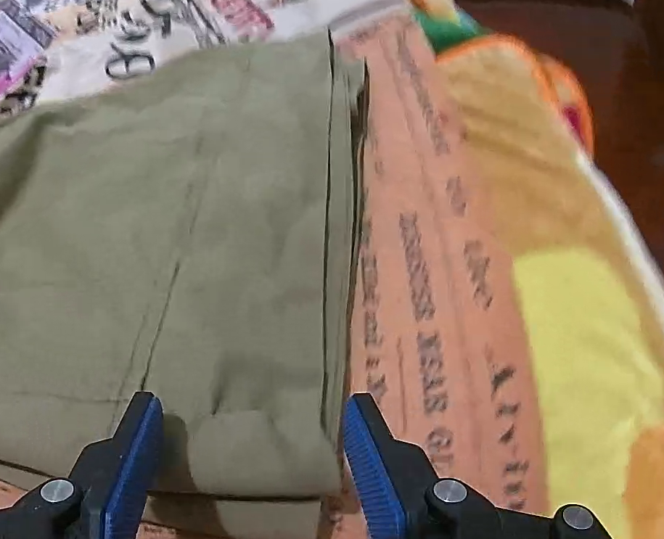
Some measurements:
The camera sees the pants located at (118, 265) at a depth of 18 cm.
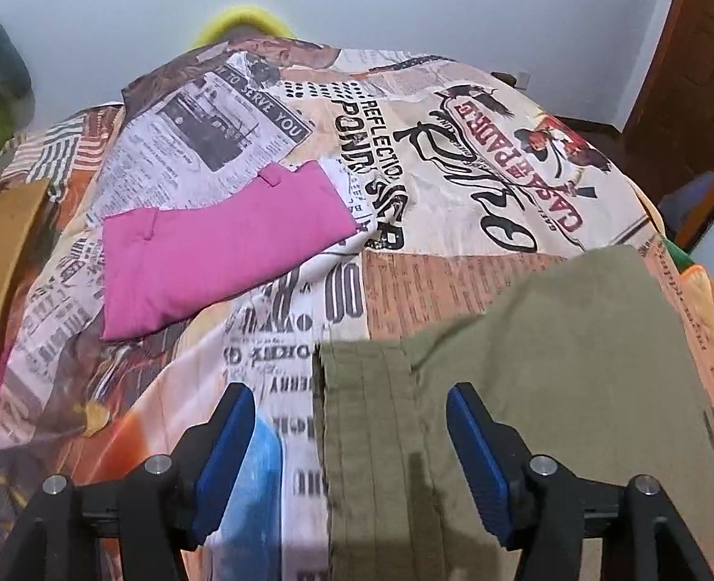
The camera sees the olive pants located at (533, 365) at a depth of 24 cm.
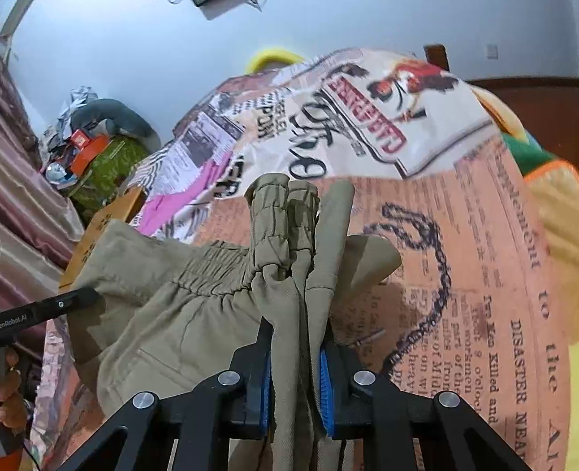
The camera sees the surface at (376, 401) at a depth of 6 cm.
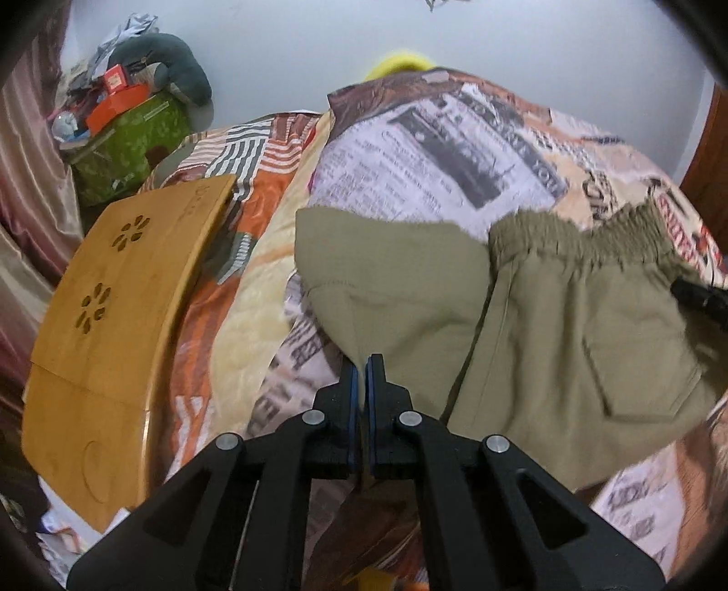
The camera sees the surface at (375, 294) at a depth of 14 cm.
